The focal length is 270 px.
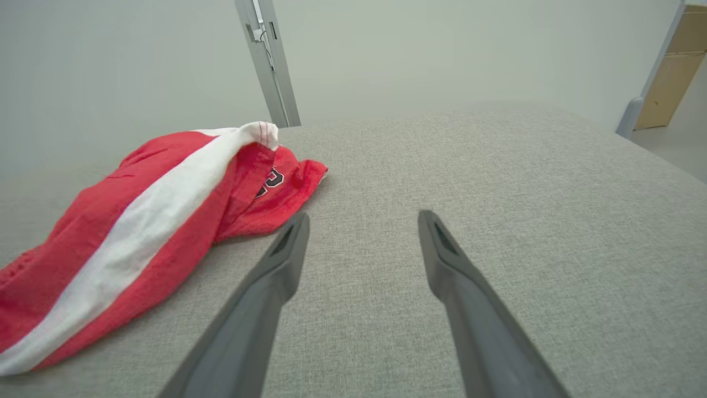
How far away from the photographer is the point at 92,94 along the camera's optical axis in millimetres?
681

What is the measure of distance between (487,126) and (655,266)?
23.8 centimetres

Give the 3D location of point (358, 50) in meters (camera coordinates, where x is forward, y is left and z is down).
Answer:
(0.651, -0.012, -0.355)

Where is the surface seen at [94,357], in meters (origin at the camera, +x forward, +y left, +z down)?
(0.170, 0.172, 0.106)

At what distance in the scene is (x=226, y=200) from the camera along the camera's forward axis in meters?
0.21

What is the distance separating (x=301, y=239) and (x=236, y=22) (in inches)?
27.61

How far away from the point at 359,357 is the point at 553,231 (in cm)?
17.6

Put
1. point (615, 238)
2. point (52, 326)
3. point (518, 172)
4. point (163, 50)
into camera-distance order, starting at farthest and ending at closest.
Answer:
point (163, 50)
point (518, 172)
point (615, 238)
point (52, 326)

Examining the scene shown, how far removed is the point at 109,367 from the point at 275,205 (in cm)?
15.4

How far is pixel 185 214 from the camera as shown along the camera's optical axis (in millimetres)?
188

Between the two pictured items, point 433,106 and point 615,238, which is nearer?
point 615,238

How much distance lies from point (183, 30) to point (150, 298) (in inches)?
26.51

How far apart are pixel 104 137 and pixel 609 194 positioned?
109.0 centimetres

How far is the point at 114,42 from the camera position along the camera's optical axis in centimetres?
61.4

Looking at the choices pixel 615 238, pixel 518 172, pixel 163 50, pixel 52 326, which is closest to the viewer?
pixel 52 326

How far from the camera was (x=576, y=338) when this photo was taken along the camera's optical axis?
153mm

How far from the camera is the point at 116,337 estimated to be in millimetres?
179

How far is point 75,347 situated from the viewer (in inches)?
6.43

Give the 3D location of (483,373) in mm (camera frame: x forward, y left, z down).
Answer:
(57, -28, 37)

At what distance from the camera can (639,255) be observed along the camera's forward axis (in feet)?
0.62

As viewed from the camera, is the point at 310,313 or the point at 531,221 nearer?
the point at 310,313

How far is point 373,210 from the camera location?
0.803ft
